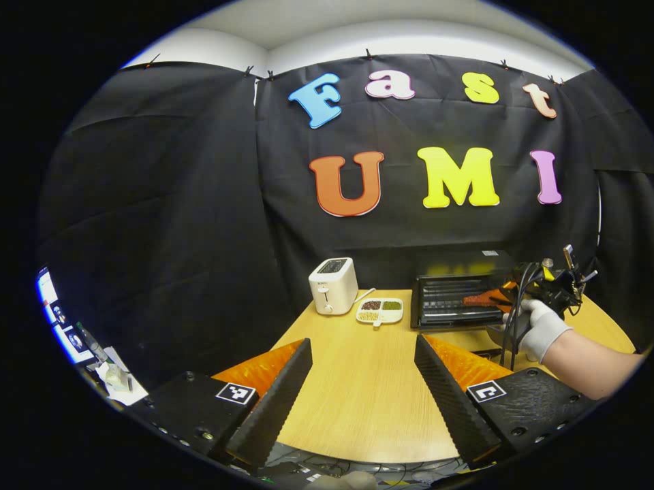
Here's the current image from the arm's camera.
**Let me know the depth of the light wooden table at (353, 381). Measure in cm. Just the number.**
40.4

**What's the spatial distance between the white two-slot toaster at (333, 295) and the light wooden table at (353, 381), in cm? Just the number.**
33.6

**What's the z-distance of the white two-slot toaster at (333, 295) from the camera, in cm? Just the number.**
69.3

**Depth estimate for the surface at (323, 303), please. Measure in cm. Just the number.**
71.3

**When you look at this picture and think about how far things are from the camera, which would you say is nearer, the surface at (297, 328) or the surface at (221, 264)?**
surface at (297, 328)

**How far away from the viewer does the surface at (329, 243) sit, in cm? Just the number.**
94.2

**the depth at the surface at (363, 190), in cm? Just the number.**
87.3

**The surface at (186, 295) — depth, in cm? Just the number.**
67.3

